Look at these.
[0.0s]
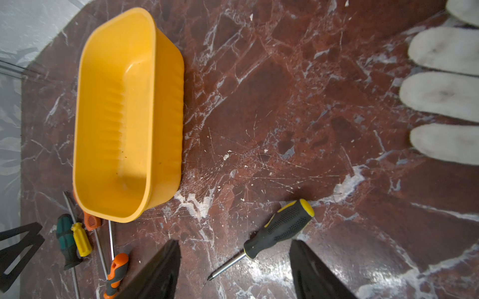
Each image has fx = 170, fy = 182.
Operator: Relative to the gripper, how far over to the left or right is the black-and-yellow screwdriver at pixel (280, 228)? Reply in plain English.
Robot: About 4.4cm to the right, I think.
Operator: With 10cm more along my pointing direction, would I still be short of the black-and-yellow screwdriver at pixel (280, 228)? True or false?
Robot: False.
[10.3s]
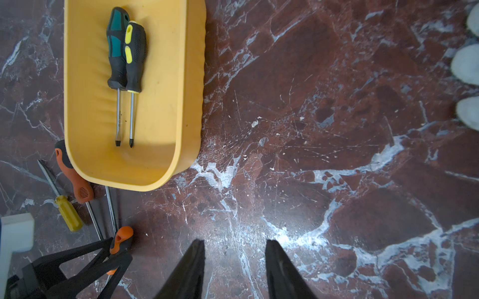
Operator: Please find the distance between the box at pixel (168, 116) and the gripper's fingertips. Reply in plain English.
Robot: I'd put it at 19.0cm.
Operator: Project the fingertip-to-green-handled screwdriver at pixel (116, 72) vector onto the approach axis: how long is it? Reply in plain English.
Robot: About 18.8cm along the axis.
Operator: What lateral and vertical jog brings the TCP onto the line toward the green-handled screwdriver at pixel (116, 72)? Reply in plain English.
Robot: I'd say 16.3cm to the left and 7.5cm up.
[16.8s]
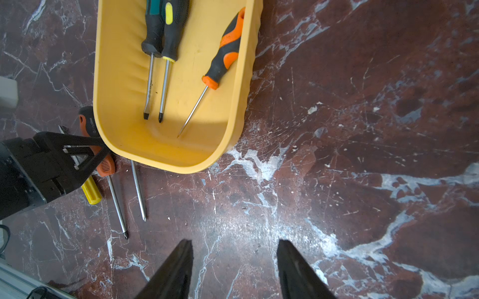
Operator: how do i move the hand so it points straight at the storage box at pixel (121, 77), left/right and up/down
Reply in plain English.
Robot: Slide 13.2cm to the left and 7.1cm up.
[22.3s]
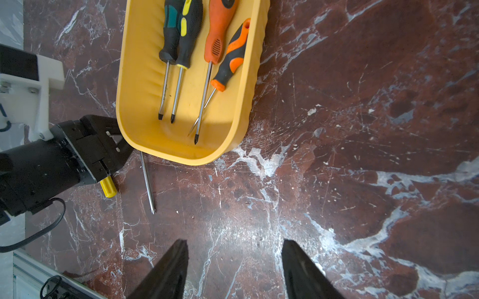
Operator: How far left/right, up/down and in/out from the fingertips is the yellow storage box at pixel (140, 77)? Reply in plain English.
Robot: The yellow storage box at pixel (140, 77) is 12.4cm to the left, 6.9cm up and 17.4cm forward.
